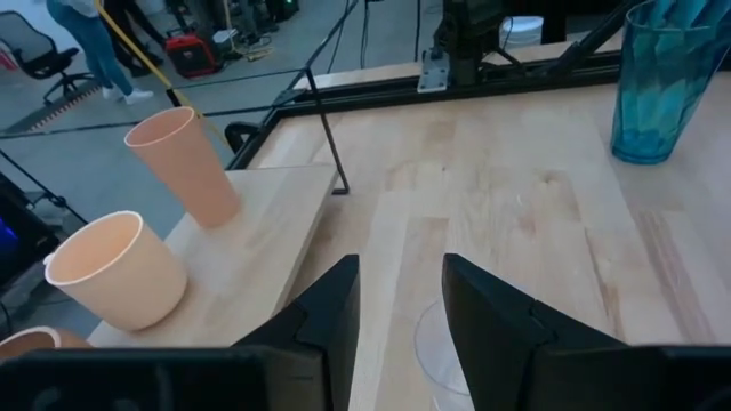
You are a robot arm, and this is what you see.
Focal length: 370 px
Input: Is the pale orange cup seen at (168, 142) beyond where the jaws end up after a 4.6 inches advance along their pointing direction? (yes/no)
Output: yes
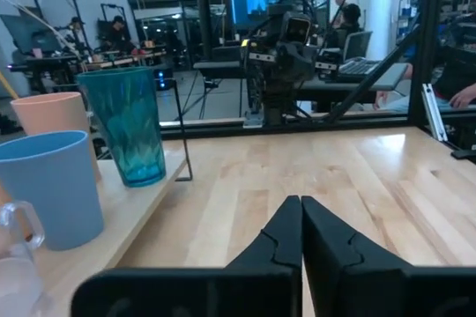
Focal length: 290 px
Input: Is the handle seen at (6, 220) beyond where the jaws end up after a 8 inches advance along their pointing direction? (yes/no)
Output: no
